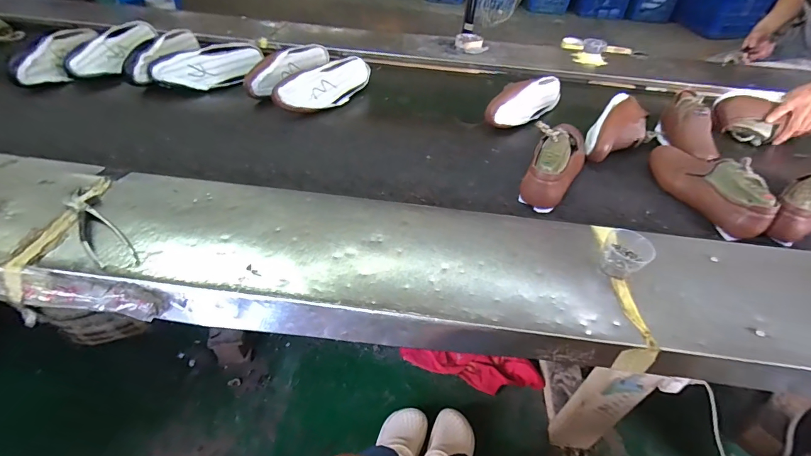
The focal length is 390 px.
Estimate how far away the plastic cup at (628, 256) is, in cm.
57.0
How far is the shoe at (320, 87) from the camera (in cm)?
98.1
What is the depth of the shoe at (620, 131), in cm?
87.7
